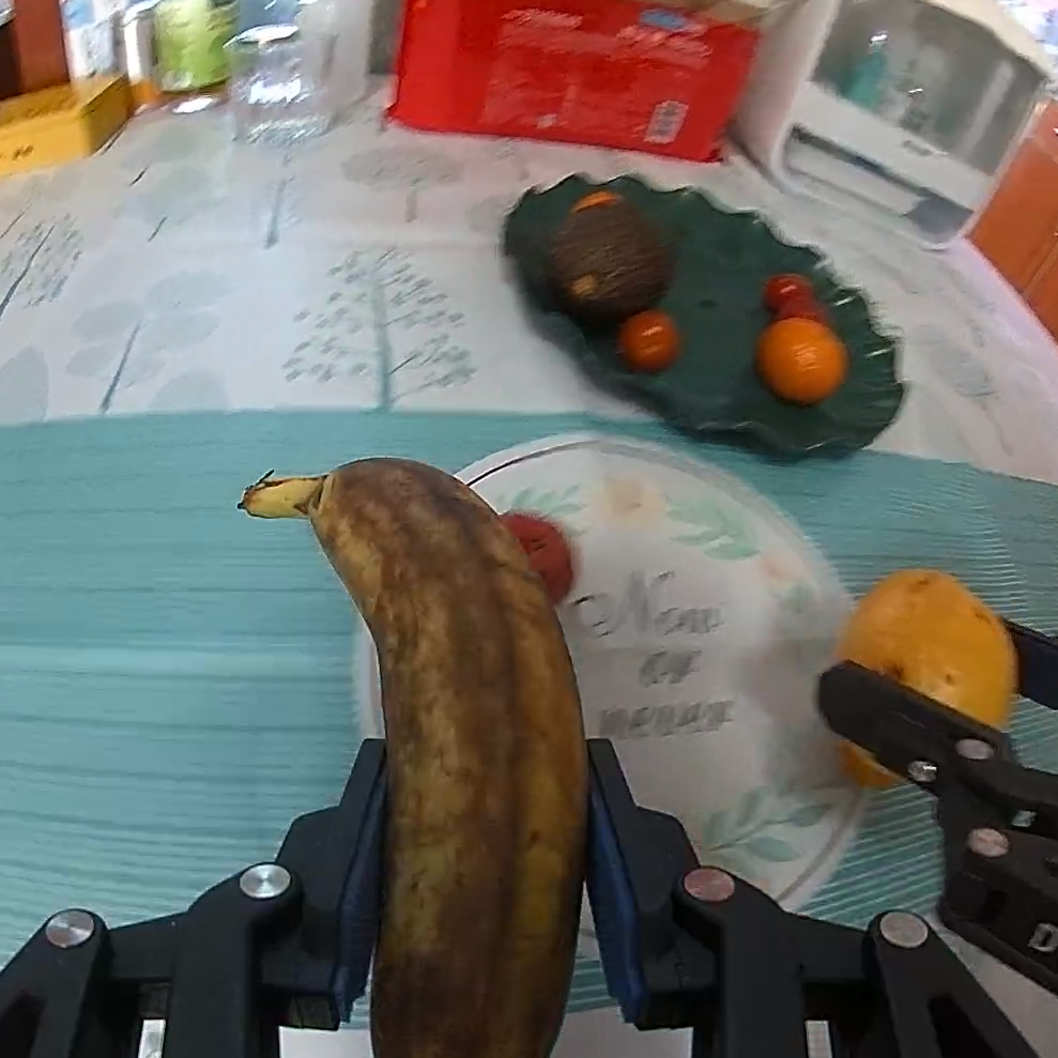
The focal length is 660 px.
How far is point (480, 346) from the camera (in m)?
0.294
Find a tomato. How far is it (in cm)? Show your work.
Location: (547, 532)
Edges: (524, 513), (571, 588)
Apparent size = √((571 - 524)² + (588 - 513)²) = 89 px
Physical size ≈ 2.9 cm
Depth = focal length × physical size / apparent size = 660 × 2.9 / 89 = 21.5 cm
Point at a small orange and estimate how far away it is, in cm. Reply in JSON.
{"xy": [802, 358], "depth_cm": 27.9}
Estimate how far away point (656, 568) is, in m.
0.246
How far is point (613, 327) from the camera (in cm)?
28.5
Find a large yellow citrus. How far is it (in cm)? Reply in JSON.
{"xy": [916, 628], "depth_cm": 13.2}
